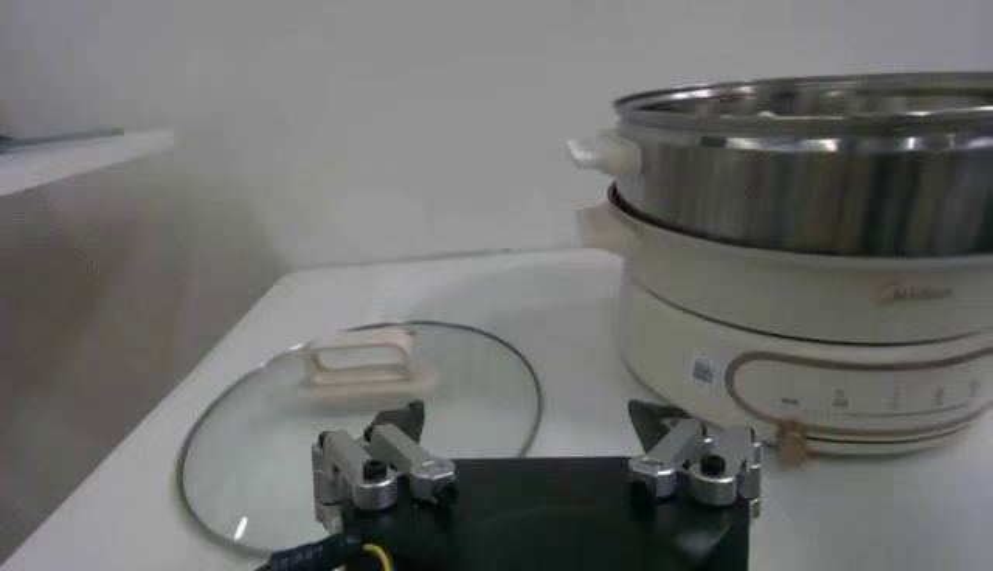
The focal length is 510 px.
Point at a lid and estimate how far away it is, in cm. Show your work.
Pixel: (242, 472)
Edges: (180, 495), (521, 354)
Size in the image = √((521 - 180)² + (495 - 354)²) = 369 px
Real size ≈ 28.8 cm
Depth = focal length · real size / size in the image = 510 · 28.8 / 369 = 39.8 cm
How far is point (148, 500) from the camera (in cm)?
35.3
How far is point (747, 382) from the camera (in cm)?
33.0
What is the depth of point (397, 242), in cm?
72.7
